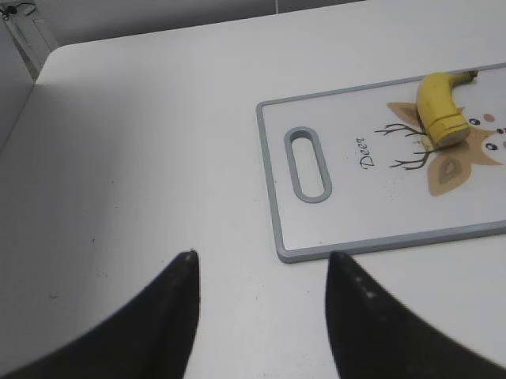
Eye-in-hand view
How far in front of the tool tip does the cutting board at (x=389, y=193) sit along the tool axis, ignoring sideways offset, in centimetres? Looks like 26.1 cm.
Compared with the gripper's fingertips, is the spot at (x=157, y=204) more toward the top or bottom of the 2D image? The spot at (x=157, y=204) is closer to the top edge than the gripper's fingertips.
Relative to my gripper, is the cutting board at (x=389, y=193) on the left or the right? Pretty sure it's right.
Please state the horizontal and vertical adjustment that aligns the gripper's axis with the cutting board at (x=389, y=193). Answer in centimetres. Go 13.1 cm right and 7.9 cm down.
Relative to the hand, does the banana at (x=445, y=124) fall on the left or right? The answer is right.
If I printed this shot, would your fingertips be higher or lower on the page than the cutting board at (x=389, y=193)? The fingertips are lower in the shot.
